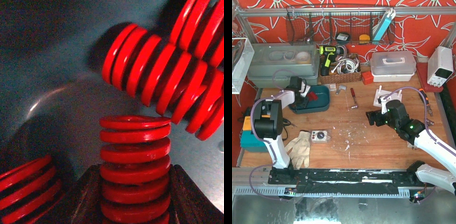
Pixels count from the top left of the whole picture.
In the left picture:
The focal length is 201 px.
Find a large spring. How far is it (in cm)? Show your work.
Position in the image: (135, 153)
Endpoints: (100, 170), (168, 170)
Apparent size = 168 − 100 = 68 px
Actual size ≈ 2.6 cm
Depth = focal length × actual size / apparent size = 201 × 2.6 / 68 = 7.7 cm
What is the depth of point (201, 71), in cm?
7.1
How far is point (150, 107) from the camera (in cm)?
10.5
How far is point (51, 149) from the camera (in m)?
0.114
